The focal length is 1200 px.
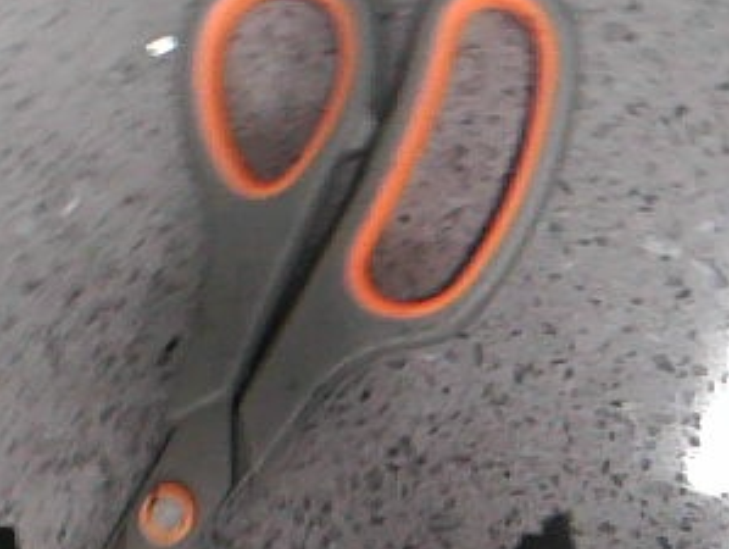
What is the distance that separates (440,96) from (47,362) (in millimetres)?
96

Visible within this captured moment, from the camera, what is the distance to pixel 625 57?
0.766 ft

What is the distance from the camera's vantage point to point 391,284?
23.6cm

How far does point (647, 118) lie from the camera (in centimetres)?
23.2

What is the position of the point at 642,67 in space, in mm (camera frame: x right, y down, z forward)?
(52, -39, 233)

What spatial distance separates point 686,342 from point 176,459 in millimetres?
98

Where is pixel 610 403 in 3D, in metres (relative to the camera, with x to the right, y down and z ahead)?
(0.046, 0.024, 0.230)

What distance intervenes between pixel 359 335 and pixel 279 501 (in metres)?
0.039

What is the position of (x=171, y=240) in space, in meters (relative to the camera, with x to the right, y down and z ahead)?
(-0.039, -0.007, 0.242)

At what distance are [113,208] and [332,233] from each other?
0.048 m

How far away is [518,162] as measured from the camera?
230 millimetres

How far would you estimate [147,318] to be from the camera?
0.242 m

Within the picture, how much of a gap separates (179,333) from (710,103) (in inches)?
4.37

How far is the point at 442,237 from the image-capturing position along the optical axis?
0.236 metres

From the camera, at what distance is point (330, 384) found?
0.752 ft

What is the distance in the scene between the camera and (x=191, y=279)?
0.241m

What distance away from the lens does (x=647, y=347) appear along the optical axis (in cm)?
23.0

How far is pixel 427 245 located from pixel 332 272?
0.83 inches
